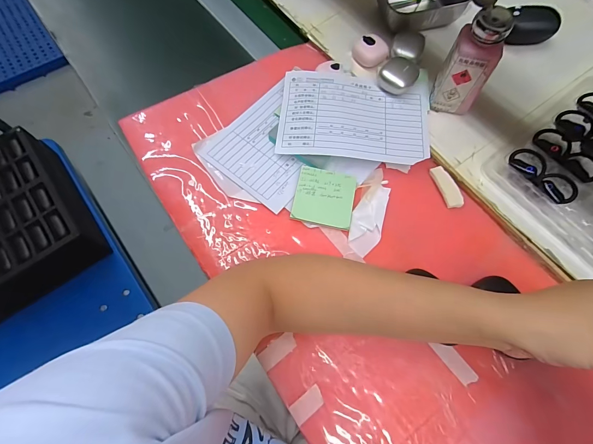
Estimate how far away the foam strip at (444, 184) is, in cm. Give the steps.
Edges: (436, 166), (459, 208)
Actual span ≈ 6.4 cm
Apparent span = √((459 - 436)² + (208 - 166)²) = 48 px
Focal length ≈ 310 px
Depth = focal length × actual span / apparent span = 310 × 6.4 / 48 = 41.3 cm
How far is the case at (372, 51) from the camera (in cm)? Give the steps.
Edges: (351, 51), (389, 51)
Actual span ≈ 5.8 cm
Apparent span = 389 - 351 = 38 px
Depth = focal length × actual span / apparent span = 310 × 5.8 / 38 = 47.3 cm
